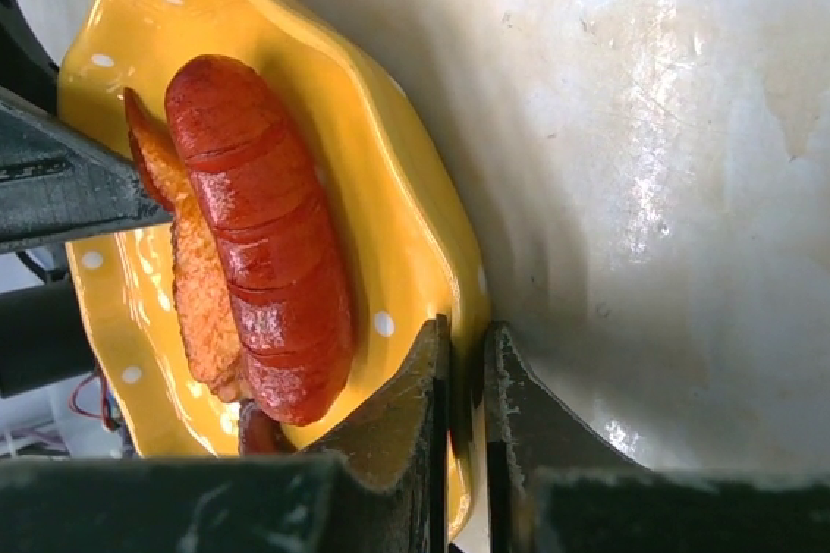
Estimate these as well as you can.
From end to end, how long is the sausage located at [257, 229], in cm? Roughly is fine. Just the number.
9
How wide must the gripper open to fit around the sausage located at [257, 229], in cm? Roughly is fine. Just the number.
3
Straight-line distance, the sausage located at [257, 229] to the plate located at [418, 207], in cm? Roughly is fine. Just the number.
4
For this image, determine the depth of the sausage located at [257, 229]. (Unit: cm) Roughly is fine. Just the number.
14
